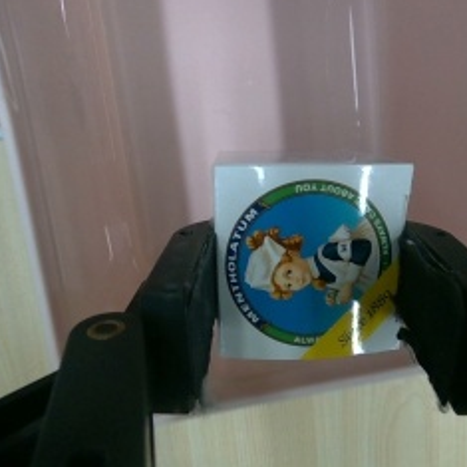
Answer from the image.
Width across the small white box near (309, 215), please.
Answer:
40 mm.
